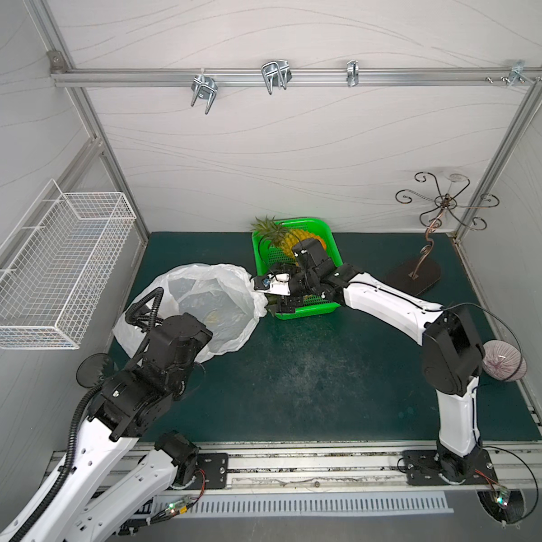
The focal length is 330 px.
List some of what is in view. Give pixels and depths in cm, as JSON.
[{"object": "bronze ornate hook stand", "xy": [422, 270], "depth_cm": 107.2}, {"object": "white vented strip", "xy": [201, 506], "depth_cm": 71.1}, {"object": "white wire basket", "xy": [41, 291], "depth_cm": 68.9}]
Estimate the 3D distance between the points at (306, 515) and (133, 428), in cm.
47.9
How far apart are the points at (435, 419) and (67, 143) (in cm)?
116.8
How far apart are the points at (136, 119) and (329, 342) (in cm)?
83.2
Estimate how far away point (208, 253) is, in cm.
118.6
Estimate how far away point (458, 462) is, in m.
0.651
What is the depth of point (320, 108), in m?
0.913
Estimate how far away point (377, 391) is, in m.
0.879
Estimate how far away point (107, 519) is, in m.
0.509
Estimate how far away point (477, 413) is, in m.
0.612
